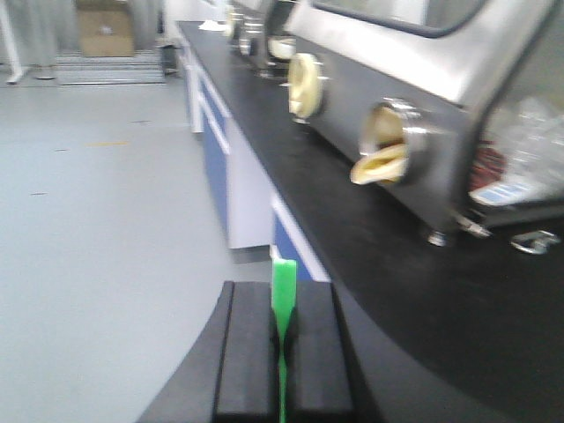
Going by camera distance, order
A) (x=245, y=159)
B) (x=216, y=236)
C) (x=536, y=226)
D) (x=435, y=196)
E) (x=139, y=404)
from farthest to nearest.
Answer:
(x=216, y=236) → (x=245, y=159) → (x=139, y=404) → (x=536, y=226) → (x=435, y=196)

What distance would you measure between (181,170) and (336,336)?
264.9 centimetres

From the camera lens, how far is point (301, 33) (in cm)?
104.6

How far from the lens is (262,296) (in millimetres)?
109

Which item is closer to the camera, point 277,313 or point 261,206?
point 277,313

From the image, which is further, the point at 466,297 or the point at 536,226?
the point at 536,226

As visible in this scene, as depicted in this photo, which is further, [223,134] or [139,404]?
[223,134]

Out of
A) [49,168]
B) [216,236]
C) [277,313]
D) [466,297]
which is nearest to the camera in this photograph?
[277,313]

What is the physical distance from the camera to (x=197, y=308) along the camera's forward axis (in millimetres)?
1602

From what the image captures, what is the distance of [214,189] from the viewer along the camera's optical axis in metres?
2.108

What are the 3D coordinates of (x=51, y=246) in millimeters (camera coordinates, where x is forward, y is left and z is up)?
(1904, 997, -213)

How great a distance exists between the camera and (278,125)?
1180mm

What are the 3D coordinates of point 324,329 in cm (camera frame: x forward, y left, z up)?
(10.0, -1.0, -3.0)

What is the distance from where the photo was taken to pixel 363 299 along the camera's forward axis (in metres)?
0.573

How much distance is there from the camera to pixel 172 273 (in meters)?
1.775

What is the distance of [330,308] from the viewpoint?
0.353 feet

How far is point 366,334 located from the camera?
0.092 m

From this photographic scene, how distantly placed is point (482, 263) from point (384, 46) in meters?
0.386

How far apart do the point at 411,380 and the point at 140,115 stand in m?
3.679

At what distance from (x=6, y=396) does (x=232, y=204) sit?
92.9 cm

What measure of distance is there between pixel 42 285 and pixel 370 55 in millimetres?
1521

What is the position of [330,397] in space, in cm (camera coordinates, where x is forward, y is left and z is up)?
(8.1, -0.9, -3.7)

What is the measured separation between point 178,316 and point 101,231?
71.3 centimetres
